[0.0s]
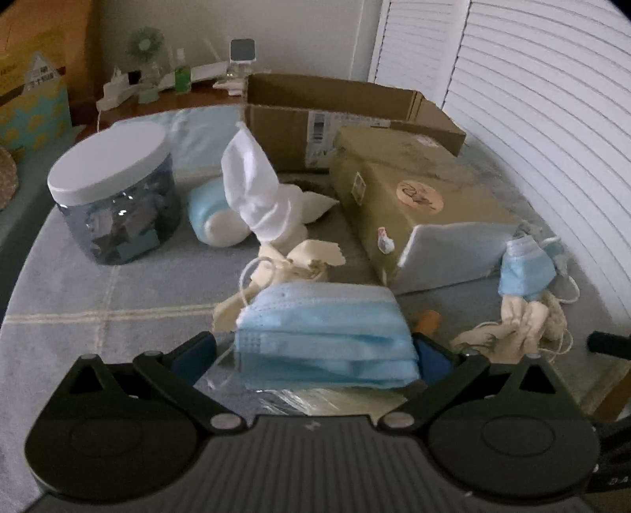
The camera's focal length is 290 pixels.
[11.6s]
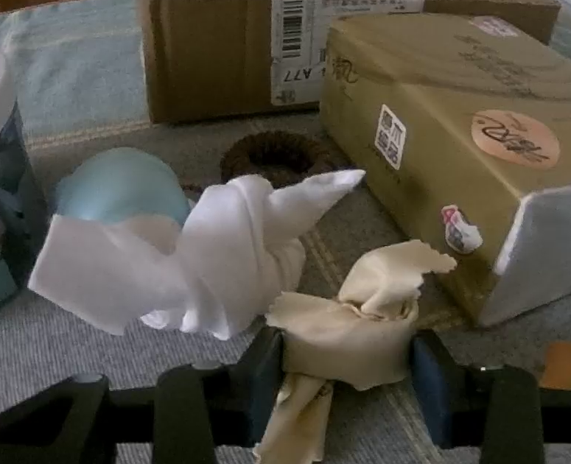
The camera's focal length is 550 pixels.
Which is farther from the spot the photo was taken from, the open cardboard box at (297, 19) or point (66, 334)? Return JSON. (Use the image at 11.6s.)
{"estimate": "open cardboard box at (297, 19)"}
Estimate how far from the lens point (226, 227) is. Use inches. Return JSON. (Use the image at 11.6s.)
{"estimate_in": 6.2}
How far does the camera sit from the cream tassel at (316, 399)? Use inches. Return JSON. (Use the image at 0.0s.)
{"estimate_in": 5.3}
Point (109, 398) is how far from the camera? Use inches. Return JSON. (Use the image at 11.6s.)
{"estimate_in": 3.8}
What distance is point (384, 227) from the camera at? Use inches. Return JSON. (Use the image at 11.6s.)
{"estimate_in": 8.4}
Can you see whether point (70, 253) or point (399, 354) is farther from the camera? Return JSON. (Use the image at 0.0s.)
{"estimate": "point (70, 253)"}
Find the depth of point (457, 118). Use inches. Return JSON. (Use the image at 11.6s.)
{"estimate_in": 6.5}
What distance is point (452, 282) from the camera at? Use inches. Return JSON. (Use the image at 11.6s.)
{"estimate_in": 7.0}
